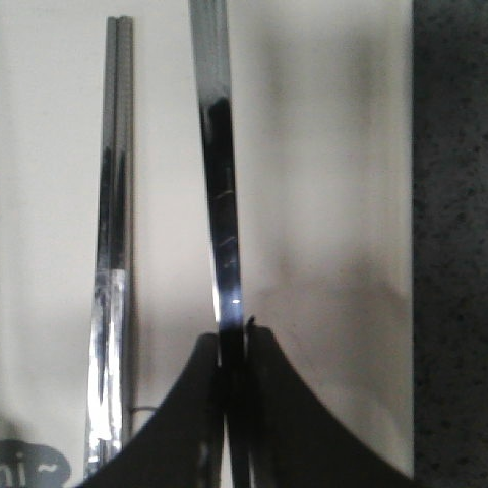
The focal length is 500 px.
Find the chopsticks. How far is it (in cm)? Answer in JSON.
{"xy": [113, 203], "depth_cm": 15.1}
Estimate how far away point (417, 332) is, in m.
0.143
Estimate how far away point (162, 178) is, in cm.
15.2
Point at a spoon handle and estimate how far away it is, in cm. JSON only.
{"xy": [218, 151], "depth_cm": 9.8}
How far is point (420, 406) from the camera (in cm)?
14.1
